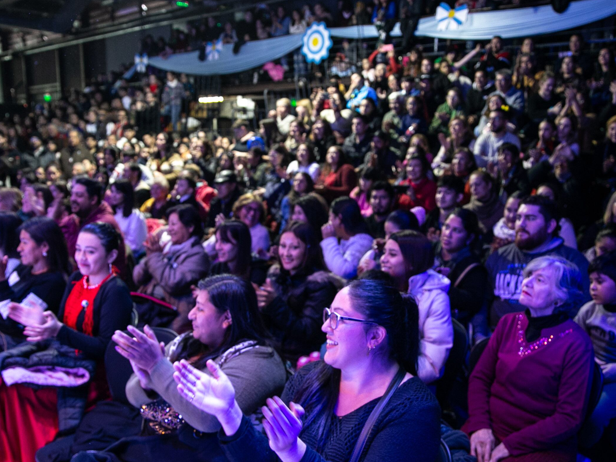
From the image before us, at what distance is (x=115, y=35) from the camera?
16155mm

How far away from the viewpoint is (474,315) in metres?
3.08

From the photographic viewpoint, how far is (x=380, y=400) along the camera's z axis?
1.40m

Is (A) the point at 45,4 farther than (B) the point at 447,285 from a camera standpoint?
Yes

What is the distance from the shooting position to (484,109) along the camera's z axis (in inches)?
241

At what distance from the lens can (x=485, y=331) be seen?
3.07m

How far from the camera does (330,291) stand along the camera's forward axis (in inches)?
110

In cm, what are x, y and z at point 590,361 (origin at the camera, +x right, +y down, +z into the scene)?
(99, 46, 200)

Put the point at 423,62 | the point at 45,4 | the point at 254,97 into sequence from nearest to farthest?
the point at 423,62
the point at 254,97
the point at 45,4

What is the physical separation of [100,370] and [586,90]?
201 inches

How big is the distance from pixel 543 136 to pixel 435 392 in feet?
10.9

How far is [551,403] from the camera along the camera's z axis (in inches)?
80.0

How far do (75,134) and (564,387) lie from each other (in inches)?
413

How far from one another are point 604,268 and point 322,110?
570cm

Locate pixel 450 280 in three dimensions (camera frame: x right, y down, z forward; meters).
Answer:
(0.75, 0.26, 3.01)

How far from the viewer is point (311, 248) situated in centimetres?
302

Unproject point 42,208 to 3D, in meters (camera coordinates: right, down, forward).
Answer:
(-2.53, -0.21, 5.45)

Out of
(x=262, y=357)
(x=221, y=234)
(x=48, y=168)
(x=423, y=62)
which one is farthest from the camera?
(x=48, y=168)

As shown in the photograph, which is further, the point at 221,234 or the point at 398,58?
the point at 398,58

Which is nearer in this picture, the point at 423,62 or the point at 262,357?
the point at 262,357

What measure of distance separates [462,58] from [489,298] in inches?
218

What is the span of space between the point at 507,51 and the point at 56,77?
50.7 feet

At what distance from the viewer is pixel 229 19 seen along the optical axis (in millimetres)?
12378
